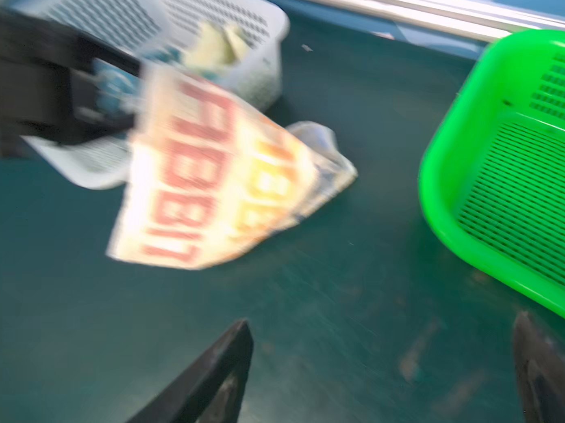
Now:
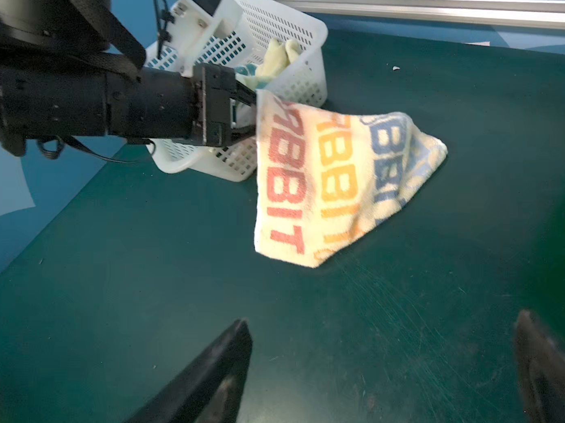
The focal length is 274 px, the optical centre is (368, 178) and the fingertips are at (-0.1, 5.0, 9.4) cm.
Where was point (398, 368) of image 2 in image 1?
[292, 315]
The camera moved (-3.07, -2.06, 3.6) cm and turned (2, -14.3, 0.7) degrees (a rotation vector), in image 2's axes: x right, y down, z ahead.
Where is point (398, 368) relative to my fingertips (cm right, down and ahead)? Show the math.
Match in image 1: (292, 315)
Lens distortion: small
Corrected for the turn = (292, 315) rotated by (-2, 14.3, -0.7) degrees = (363, 322)
Shift in y = 322 - 368 = -46 px
Pixels from centre = 322 - 178 = 144 px
Depth = (focal length · move down - pixels from centre · move ahead) / shift = (274 · (-2.06) - 144 · 3.6) / (-46) = (-564.44 - 518.4) / (-46) = -1082.84 / (-46) = 23.5 cm
Right of the camera ≈ 2.5 cm
Down from the camera ≈ 15.4 cm
From the fingertips = (right, down, depth) - fingertips = (2.5, 15.4, 23.5) - (-0.1, 5.0, 9.4) = (2.6, 10.4, 14.1) cm
Between the fingers? no
